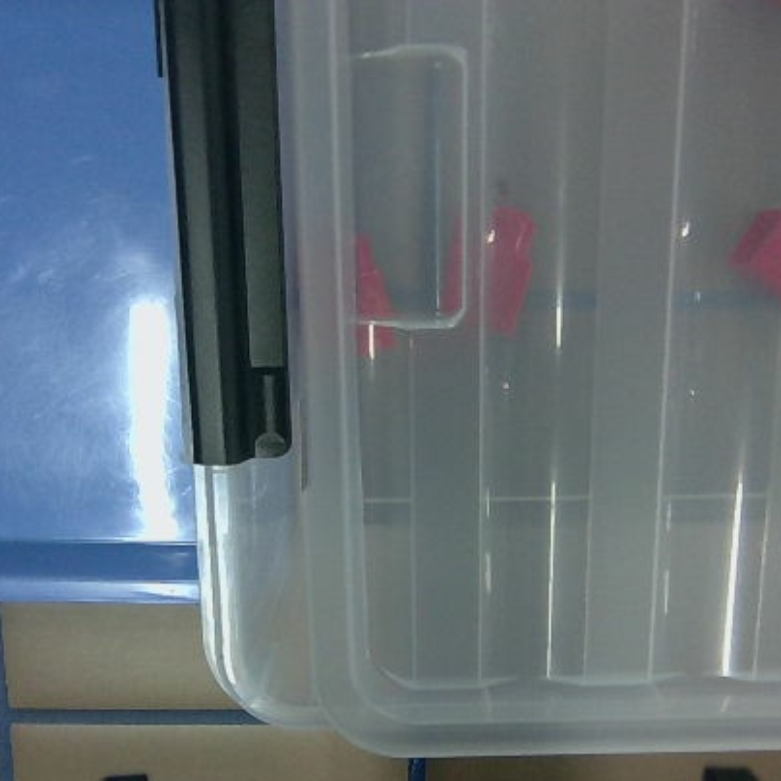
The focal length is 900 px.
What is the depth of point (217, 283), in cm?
27.8
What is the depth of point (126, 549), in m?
0.476
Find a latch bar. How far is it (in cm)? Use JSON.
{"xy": [227, 231], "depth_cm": 27.6}
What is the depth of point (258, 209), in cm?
27.8
